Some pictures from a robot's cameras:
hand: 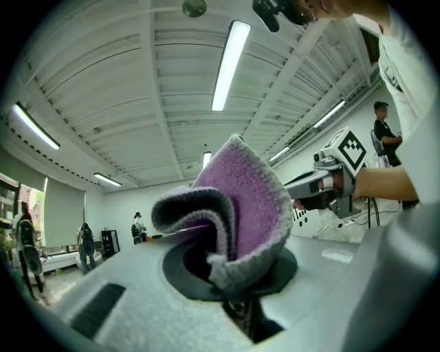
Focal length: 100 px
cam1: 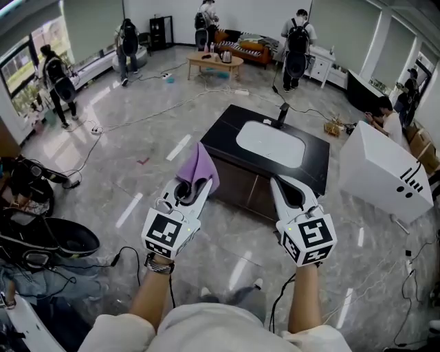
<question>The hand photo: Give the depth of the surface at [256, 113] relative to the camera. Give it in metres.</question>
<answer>Roughly 2.08 metres.</answer>
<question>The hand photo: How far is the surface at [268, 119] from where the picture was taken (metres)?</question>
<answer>Looks like 2.39 metres.</answer>
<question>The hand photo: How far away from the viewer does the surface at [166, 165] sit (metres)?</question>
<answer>It's 3.19 metres away.</answer>
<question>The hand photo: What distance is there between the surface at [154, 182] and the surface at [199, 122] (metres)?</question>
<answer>~3.37 metres</answer>
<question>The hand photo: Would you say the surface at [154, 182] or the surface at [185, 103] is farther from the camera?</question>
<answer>The surface at [154, 182] is the farther one.</answer>
